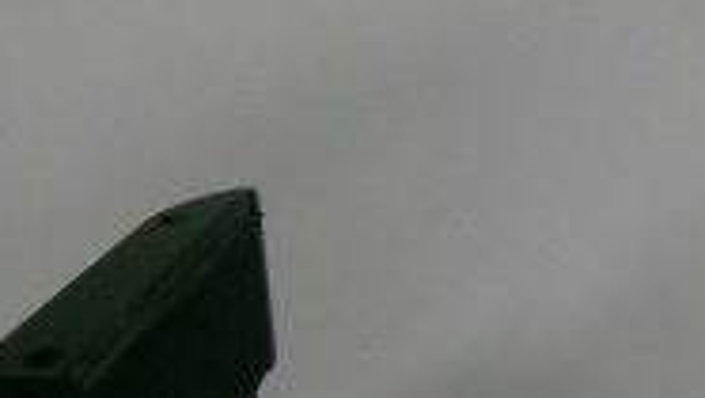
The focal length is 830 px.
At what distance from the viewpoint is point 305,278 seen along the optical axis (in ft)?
0.51

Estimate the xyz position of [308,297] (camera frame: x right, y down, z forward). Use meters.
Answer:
(-0.007, 0.018, 0.152)

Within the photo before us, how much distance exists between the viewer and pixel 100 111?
7.18 inches

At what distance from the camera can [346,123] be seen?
174 mm

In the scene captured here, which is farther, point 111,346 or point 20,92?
point 20,92

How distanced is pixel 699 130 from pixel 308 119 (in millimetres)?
82

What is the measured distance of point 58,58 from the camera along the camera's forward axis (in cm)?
19.2

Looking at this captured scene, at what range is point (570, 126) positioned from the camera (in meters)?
0.17

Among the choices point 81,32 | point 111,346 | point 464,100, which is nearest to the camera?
point 111,346

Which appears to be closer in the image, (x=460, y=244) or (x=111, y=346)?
(x=111, y=346)

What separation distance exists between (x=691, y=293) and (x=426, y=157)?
5.9 centimetres

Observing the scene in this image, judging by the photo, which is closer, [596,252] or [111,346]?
[111,346]

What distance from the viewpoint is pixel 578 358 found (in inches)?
5.46

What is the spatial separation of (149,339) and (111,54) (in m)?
0.13

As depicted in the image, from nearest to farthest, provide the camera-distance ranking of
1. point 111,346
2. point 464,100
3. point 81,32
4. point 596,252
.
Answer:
1. point 111,346
2. point 596,252
3. point 464,100
4. point 81,32

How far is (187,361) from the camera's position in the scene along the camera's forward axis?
8.1cm

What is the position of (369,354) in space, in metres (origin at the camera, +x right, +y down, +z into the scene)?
(0.004, 0.027, 0.145)

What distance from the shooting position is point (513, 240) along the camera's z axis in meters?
0.15

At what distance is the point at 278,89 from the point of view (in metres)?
0.18

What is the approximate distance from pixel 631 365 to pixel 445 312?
1.34 inches

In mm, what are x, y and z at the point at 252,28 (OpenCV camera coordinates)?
(-21, -38, 192)

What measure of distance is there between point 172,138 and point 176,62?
2.1cm

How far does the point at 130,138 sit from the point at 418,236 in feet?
0.21
